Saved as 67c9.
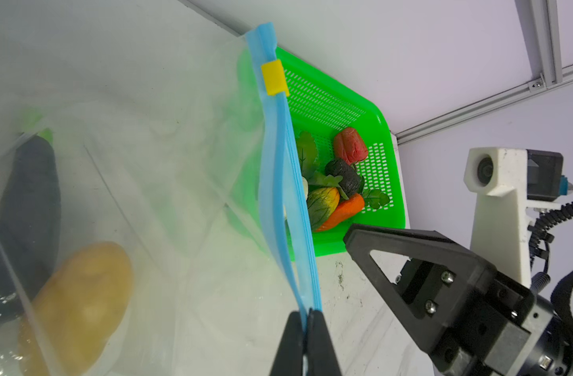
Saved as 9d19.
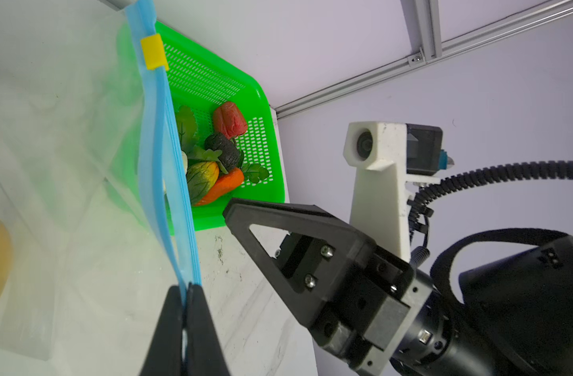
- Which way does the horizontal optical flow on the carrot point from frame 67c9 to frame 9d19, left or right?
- left
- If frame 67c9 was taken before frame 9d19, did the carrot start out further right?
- yes
